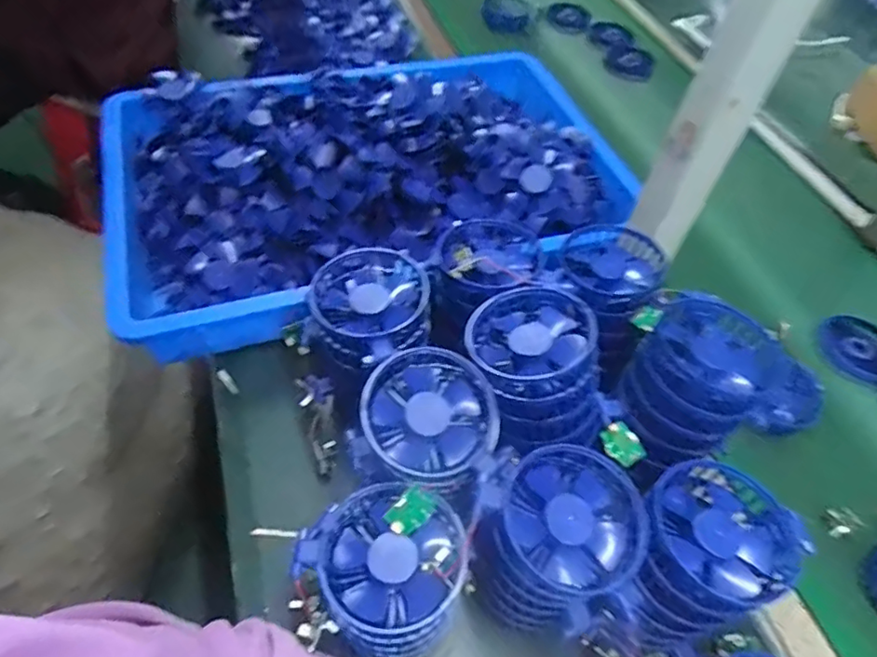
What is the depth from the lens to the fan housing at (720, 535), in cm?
36.7
